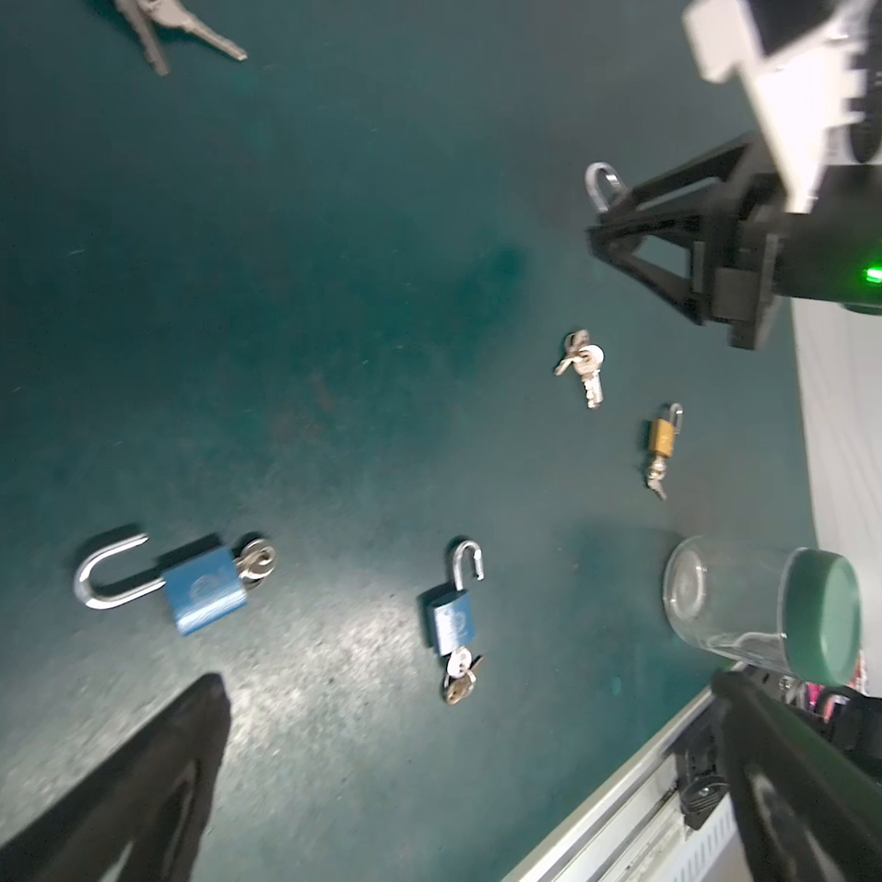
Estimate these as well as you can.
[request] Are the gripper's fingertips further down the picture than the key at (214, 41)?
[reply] Yes
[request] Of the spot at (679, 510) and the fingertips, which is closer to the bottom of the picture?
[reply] The fingertips
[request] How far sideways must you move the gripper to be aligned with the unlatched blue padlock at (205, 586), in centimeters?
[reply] Left 9.8 cm
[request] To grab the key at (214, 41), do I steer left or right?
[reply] Left
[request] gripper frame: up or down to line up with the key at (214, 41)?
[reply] Up
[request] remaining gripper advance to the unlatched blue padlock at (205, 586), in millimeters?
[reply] About 82 mm
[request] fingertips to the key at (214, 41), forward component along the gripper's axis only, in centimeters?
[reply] About 19.3 cm
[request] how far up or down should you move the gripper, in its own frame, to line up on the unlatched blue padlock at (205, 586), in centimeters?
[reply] Down 4.8 cm
